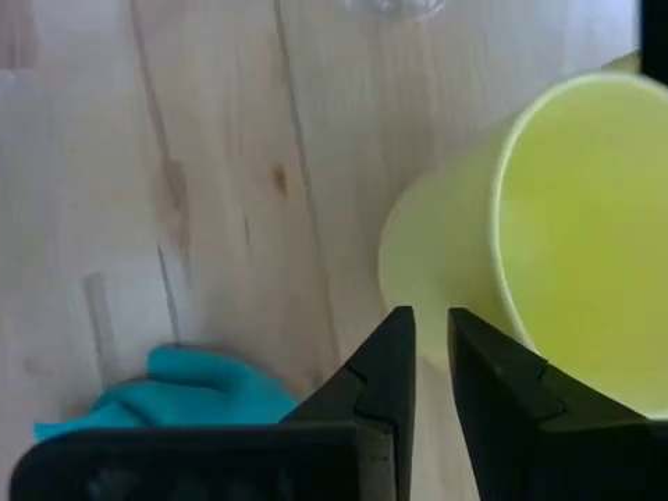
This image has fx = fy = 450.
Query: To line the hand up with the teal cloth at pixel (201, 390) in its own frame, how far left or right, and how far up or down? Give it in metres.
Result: 0.122m left / 0.109m down
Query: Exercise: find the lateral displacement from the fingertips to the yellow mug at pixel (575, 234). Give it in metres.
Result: 0.052m right
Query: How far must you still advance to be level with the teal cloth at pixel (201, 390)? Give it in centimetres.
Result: approx. 11.5cm
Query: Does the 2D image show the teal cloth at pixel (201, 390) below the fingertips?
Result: yes
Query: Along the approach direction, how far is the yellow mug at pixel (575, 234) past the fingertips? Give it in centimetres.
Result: approx. 5.6cm
